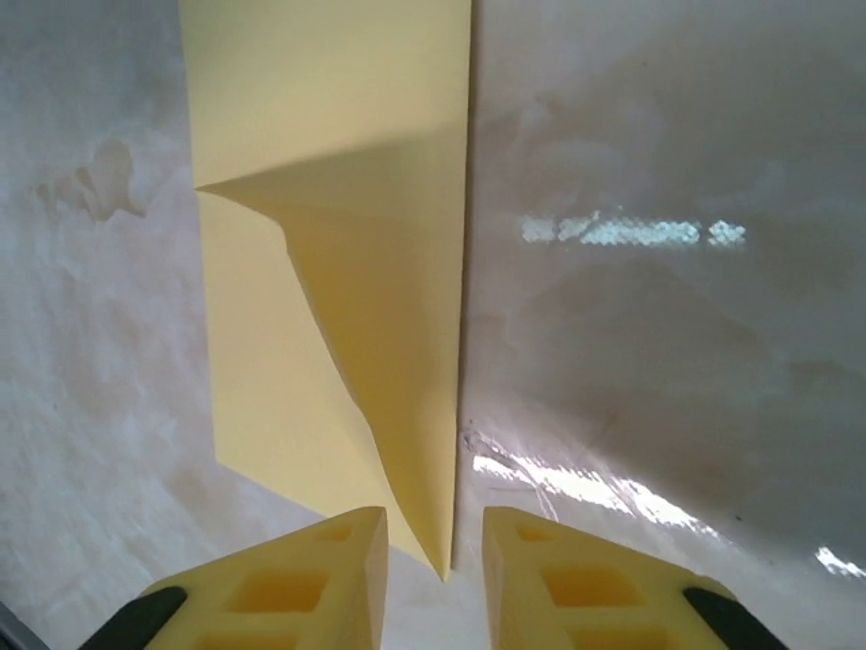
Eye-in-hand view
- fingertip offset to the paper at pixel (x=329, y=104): 24mm left, 66mm up and 65mm forward
